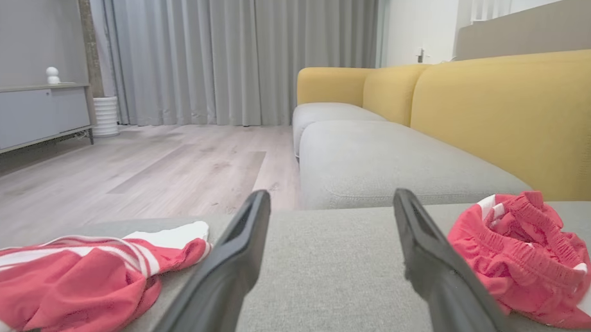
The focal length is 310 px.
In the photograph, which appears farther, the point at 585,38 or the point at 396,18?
the point at 396,18

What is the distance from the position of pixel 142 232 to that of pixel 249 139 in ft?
8.389

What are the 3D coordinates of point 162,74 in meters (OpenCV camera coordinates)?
(-1.477, -1.019, 3.679)

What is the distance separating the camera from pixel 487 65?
105.6 cm

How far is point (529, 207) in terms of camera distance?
0.977ft

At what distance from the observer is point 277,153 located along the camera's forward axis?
247.2cm

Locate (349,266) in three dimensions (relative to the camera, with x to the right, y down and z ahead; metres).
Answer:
(0.059, 0.111, 0.338)

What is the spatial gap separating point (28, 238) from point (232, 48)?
2.879 m

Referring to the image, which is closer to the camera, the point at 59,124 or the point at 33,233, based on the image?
the point at 33,233

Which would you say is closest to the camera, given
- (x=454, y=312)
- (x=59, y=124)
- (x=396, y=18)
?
(x=454, y=312)

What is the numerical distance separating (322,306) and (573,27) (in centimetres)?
131.5

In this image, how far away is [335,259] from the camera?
0.355 m

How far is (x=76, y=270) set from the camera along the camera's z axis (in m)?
0.260

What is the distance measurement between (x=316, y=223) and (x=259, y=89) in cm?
343.9

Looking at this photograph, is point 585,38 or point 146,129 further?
point 146,129

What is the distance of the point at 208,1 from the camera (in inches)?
137.76

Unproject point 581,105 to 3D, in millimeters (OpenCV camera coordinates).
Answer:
(655, -141, 642)

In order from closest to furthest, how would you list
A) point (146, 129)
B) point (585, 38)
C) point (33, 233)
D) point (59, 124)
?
point (585, 38), point (33, 233), point (59, 124), point (146, 129)

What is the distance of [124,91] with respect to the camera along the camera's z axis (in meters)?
3.707

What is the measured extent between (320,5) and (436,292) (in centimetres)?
389.8

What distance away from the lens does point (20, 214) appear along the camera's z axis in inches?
56.39

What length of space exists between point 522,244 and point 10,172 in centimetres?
261.8

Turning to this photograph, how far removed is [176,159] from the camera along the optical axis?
228.8 centimetres
